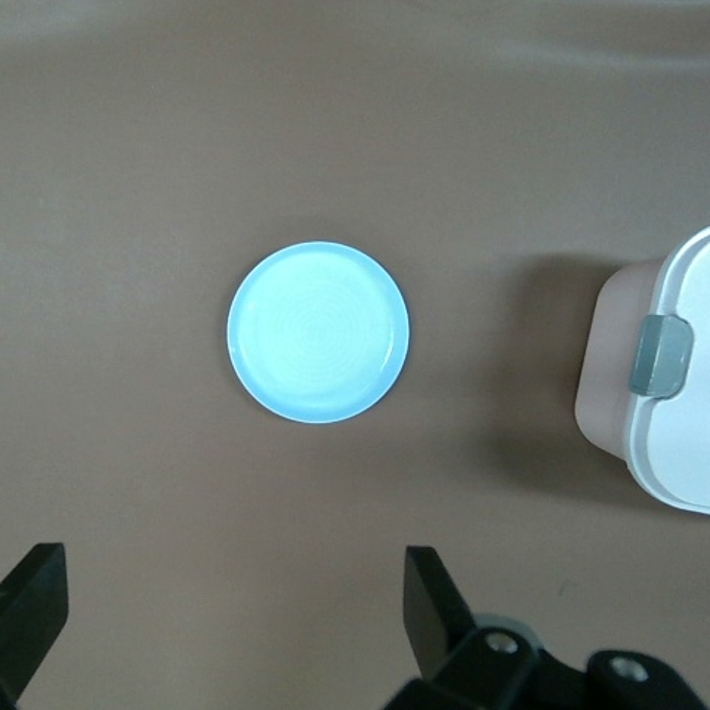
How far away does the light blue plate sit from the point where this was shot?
60.1 centimeters
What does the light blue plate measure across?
18.5 centimeters
